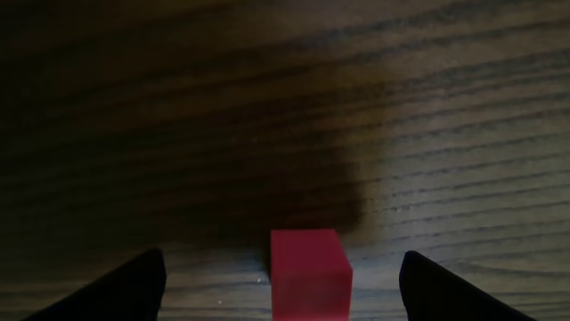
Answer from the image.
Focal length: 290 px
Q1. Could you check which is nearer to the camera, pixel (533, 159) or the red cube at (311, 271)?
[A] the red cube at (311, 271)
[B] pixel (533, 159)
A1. A

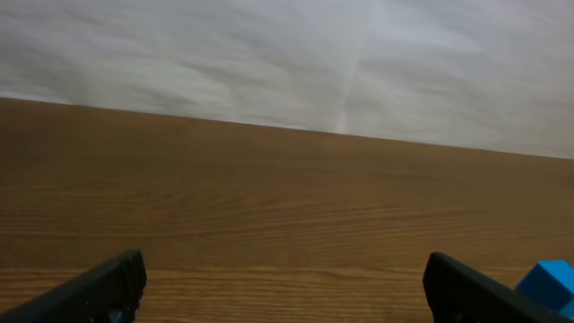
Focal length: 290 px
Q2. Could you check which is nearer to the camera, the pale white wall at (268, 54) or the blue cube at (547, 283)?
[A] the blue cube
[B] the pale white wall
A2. A

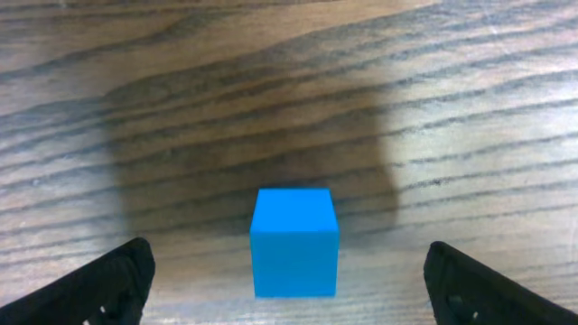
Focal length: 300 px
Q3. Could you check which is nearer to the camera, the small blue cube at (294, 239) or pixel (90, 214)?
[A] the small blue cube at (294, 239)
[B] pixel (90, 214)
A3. A

